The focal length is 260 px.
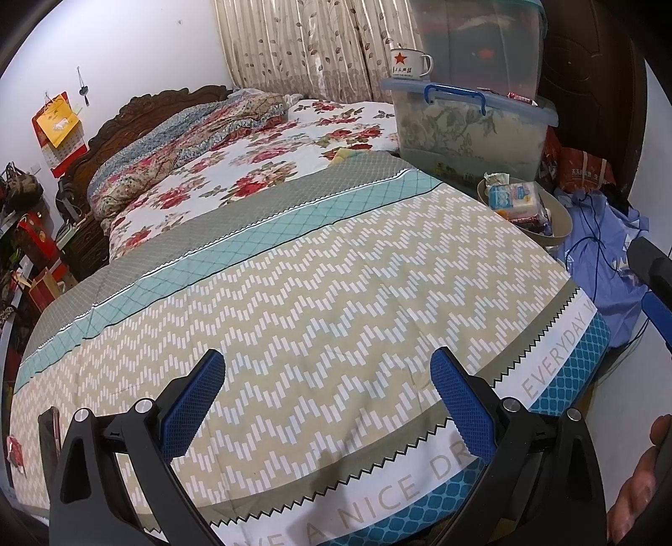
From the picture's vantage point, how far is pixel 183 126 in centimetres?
147.6

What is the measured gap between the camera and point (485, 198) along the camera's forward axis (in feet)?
1.346

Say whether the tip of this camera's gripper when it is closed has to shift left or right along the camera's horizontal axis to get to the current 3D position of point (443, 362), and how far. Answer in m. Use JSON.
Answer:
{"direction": "right", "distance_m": 0.048}

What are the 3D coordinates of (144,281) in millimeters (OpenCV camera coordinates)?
(-314, -2, 357)

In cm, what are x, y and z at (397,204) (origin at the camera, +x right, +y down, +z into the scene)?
(11.0, -12.8, 39.9)

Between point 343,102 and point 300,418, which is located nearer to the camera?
point 300,418

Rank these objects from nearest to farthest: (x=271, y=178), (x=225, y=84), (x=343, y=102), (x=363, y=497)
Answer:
(x=363, y=497), (x=271, y=178), (x=343, y=102), (x=225, y=84)

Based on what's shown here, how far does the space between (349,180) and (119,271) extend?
0.519 metres

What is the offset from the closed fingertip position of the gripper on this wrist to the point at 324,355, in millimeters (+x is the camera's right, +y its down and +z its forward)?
(-5, 32, 102)

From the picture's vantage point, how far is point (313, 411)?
0.197 metres

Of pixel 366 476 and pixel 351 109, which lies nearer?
pixel 366 476

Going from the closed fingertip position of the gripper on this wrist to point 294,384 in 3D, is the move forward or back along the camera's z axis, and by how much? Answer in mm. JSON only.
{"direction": "forward", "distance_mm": 86}

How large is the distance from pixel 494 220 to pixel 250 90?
223.3 cm

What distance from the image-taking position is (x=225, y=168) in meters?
0.934

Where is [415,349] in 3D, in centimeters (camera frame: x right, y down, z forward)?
(7.7, 6.1, 22.0)

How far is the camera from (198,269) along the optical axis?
353mm

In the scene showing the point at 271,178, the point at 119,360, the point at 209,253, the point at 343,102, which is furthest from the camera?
the point at 343,102

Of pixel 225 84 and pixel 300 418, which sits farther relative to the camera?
pixel 225 84

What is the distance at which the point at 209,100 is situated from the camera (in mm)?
1730

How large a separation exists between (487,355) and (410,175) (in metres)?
0.387

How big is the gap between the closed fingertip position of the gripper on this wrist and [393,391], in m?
0.104

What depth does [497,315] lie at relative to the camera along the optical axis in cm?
23.1

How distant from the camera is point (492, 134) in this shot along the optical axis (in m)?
0.436

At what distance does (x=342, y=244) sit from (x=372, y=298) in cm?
9.9

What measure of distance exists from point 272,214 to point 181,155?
1.181 m

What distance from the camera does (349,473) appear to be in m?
0.157

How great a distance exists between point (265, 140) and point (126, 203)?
0.803 meters
